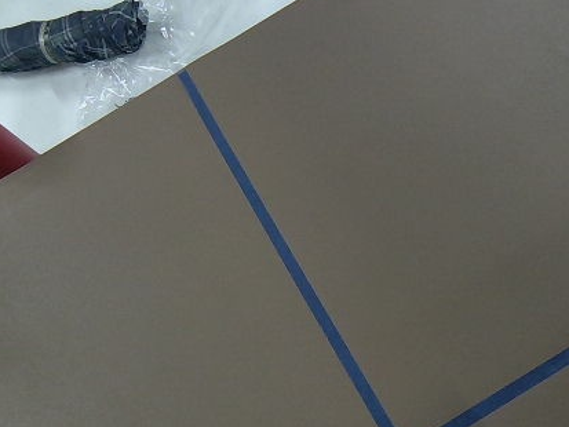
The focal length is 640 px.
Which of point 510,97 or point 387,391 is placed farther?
point 510,97

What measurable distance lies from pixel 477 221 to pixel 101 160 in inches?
13.35

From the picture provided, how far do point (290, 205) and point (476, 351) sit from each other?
0.622 feet

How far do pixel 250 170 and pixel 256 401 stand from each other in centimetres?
19.5

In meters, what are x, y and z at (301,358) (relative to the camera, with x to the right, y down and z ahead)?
(0.012, 0.110, 0.480)

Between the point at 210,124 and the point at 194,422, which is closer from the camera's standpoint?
the point at 194,422

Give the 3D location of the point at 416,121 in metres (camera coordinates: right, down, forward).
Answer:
(0.110, -0.076, 0.532)

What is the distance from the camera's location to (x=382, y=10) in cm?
58.5

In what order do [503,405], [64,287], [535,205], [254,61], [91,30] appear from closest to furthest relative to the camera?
1. [503,405]
2. [535,205]
3. [64,287]
4. [254,61]
5. [91,30]

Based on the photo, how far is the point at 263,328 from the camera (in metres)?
0.497

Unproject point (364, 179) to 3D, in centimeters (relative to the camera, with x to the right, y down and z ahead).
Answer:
(6.6, -2.8, 52.5)

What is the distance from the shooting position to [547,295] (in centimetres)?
45.1

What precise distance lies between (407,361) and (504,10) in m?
0.315

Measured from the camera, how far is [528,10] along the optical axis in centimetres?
54.6

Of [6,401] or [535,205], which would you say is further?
[6,401]

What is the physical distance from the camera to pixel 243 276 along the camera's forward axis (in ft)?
1.705

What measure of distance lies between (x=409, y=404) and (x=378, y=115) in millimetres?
241

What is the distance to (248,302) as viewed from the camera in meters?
0.509

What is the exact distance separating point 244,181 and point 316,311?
0.440 feet

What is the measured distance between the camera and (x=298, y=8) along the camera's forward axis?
0.610 meters

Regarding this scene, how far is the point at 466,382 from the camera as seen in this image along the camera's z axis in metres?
0.442

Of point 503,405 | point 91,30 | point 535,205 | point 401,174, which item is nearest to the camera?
point 503,405

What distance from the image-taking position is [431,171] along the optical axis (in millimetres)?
512
